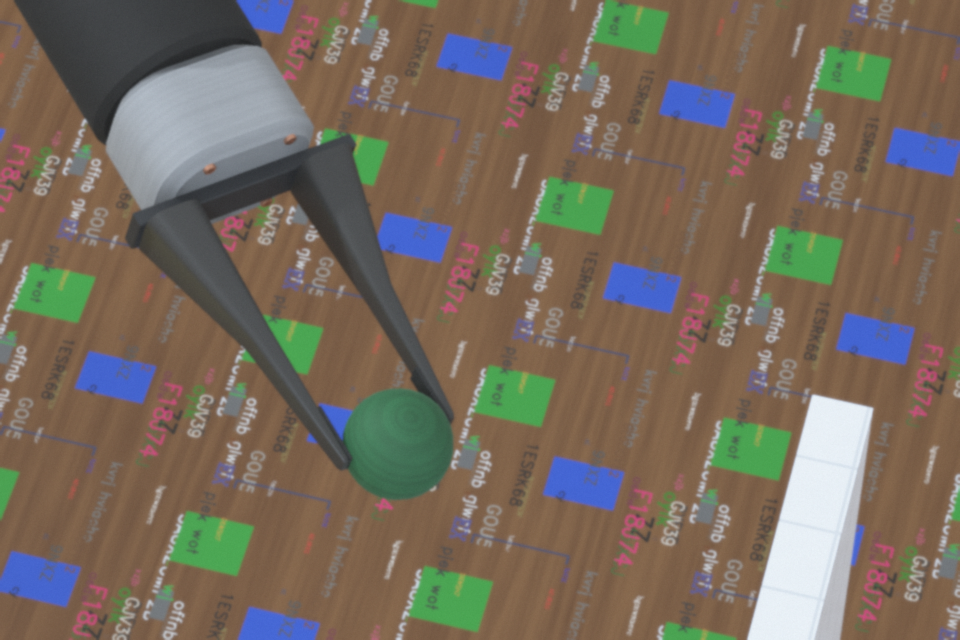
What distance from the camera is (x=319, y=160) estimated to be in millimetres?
1480

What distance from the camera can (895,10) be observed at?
2.83 m

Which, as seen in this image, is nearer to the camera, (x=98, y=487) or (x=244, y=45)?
(x=244, y=45)

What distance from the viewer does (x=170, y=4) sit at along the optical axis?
1472 mm

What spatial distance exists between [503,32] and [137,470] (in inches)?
16.91

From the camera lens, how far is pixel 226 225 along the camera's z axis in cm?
272.7

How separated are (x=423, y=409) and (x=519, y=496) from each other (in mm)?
1182

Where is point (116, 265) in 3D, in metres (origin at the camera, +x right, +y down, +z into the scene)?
(-0.243, -0.036, 2.709)

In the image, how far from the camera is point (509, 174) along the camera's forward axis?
9.024 feet

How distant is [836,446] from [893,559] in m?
1.29

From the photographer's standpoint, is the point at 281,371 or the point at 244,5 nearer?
the point at 281,371

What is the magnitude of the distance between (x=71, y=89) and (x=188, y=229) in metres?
0.08

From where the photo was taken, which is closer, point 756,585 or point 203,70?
point 203,70

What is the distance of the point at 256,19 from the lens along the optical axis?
2.83 m

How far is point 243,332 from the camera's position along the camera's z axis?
1.45 m

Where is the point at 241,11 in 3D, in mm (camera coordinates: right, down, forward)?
(-88, -114, 1495)

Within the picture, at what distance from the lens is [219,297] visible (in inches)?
56.93
